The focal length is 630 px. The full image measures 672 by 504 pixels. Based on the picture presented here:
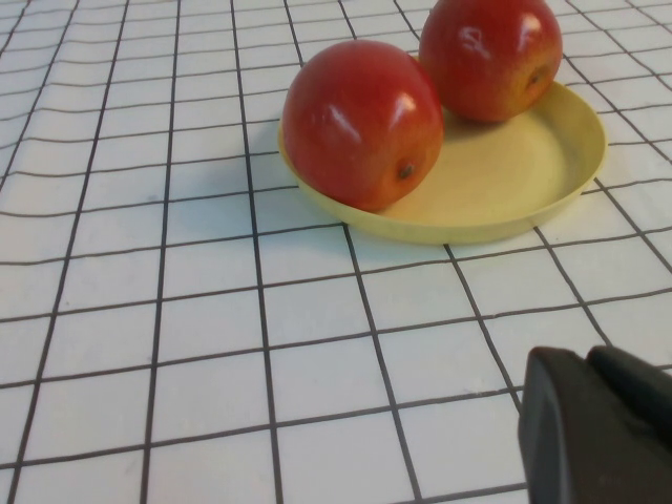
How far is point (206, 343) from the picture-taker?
0.272 m

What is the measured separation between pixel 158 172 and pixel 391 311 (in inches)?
6.73

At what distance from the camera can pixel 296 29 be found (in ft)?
1.651

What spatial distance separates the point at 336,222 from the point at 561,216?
113mm

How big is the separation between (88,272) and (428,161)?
0.172m

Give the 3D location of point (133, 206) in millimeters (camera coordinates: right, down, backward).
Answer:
(-107, -29, -345)

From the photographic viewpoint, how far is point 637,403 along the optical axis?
0.089 m

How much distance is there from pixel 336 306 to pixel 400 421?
2.54 inches

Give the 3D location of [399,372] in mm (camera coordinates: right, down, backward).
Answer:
(27, 45, -256)

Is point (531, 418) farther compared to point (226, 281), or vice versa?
point (226, 281)

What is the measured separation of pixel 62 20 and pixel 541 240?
1.465ft

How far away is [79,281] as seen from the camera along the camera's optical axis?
30.3 centimetres

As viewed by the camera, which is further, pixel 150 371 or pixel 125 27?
pixel 125 27

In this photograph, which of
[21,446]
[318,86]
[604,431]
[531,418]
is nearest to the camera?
[604,431]

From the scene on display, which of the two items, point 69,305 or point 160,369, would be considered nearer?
point 160,369

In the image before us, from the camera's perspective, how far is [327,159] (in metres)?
0.288

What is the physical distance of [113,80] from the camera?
45.4cm

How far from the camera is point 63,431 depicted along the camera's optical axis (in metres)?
0.244

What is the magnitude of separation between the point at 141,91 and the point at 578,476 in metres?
0.427

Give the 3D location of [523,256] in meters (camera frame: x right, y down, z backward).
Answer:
(0.091, -0.001, -0.301)

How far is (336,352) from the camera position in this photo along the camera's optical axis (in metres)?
0.265

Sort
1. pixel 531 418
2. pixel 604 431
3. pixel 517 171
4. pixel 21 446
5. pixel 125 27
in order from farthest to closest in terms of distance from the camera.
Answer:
pixel 125 27 → pixel 517 171 → pixel 21 446 → pixel 531 418 → pixel 604 431

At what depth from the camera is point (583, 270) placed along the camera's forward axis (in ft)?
0.961
